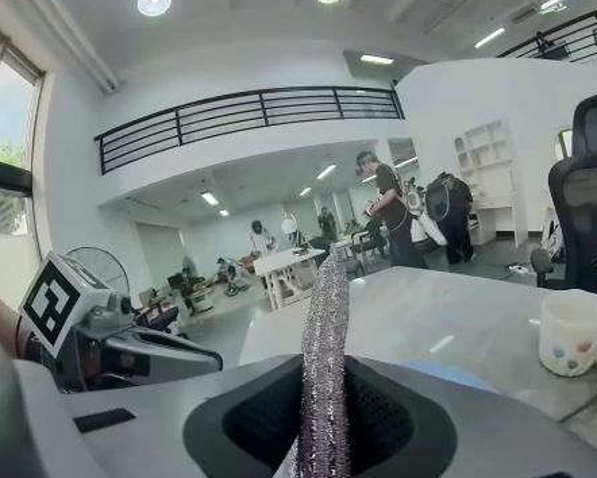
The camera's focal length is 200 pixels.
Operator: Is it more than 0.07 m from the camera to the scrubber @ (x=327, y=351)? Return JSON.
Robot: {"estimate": true}
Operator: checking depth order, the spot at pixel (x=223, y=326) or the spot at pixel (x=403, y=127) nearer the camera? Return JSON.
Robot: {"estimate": "spot at pixel (x=223, y=326)"}
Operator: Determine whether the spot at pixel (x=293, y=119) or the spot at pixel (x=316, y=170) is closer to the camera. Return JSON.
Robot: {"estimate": "spot at pixel (x=293, y=119)"}
